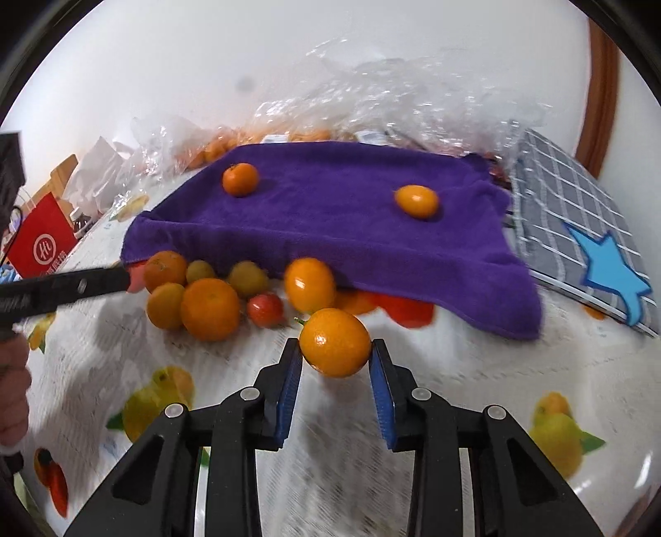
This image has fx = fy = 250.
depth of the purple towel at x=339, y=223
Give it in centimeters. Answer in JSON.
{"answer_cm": 22.7}
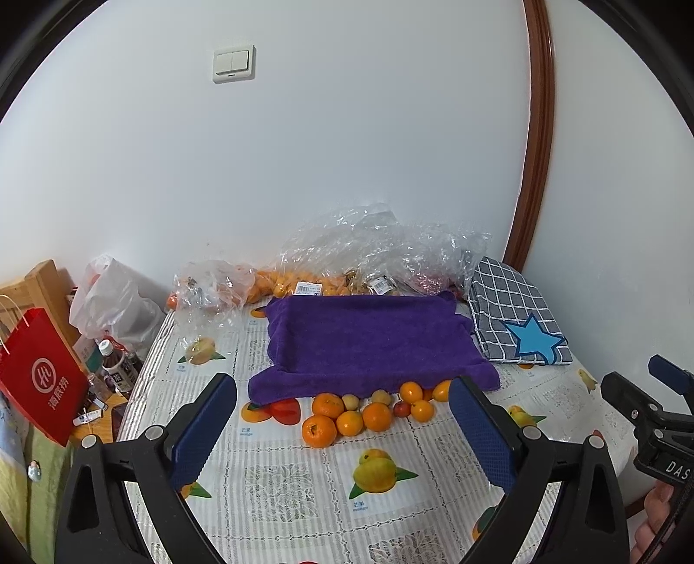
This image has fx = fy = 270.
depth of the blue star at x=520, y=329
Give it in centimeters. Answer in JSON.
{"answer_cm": 48.0}
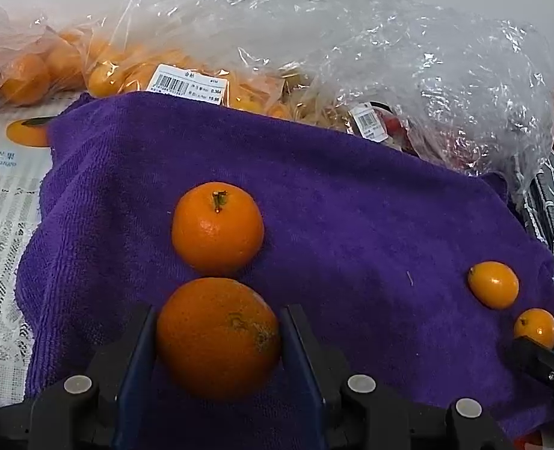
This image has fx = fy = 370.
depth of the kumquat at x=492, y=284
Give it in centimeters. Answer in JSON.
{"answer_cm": 22.0}
